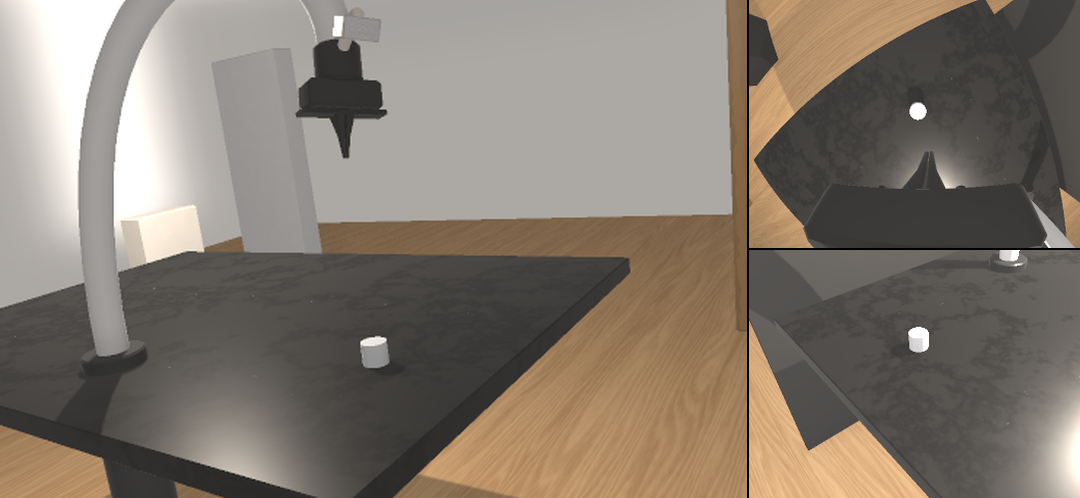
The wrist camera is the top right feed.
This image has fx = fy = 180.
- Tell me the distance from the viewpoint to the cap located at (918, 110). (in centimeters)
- 34.7 cm
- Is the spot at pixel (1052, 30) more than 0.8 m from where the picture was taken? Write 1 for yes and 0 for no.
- 0
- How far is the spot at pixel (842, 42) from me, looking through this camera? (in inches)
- 39.3 in
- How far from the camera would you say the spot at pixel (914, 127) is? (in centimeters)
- 38.4 cm
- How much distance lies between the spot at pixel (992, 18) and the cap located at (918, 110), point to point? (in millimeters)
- 271 mm
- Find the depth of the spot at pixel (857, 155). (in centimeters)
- 39.9 cm
